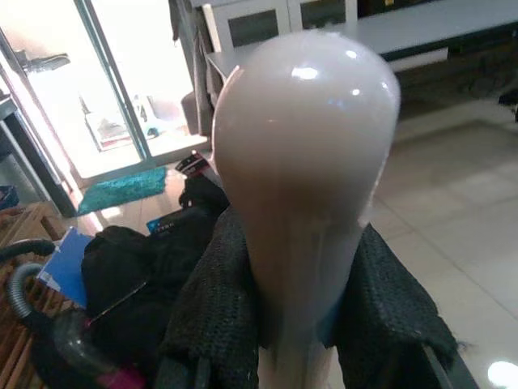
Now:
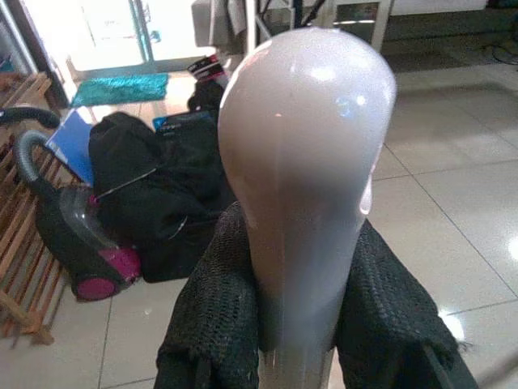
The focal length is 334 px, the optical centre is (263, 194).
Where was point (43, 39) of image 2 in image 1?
[48, 159]
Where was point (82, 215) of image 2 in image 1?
[78, 342]
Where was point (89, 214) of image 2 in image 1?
[84, 340]
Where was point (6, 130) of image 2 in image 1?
[0, 269]
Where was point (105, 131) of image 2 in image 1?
[97, 249]
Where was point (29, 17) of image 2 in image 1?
[34, 144]
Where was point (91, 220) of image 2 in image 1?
[86, 345]
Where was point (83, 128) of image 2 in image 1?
[80, 246]
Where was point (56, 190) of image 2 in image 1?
[50, 321]
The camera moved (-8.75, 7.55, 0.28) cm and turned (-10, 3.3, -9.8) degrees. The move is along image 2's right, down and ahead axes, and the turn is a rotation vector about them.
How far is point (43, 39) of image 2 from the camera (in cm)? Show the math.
Same point in image 1: (48, 159)
Lens distortion: small
Without the rotation = (48, 159) rotated by (10, -3.3, 9.8) degrees = (24, 54)
Disparity in x = 24 - 43 = -19 px
Pixels from centre = 24 - 263 = -239 px
Depth = (focal length × move right - pixels from centre × move ahead) / disparity = (334 × (-8.75) - (-239) × 0.28) / (-19) = (-2922.5 - (-66.92)) / (-19) = -2855.58 / (-19) = 150.3 cm
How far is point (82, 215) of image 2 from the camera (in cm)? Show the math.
Same point in image 1: (78, 342)
Lens distortion: small
Without the rotation = (78, 342) rotated by (10, -3.3, 9.8) degrees = (45, 247)
Disparity in x = 45 - 82 = -37 px
Pixels from centre = 45 - 263 = -218 px
Depth = (focal length × move right - pixels from centre × move ahead) / disparity = (334 × (-8.75) - (-218) × 0.28) / (-37) = (-2922.5 - (-61.04)) / (-37) = -2861.46 / (-37) = 77.3 cm
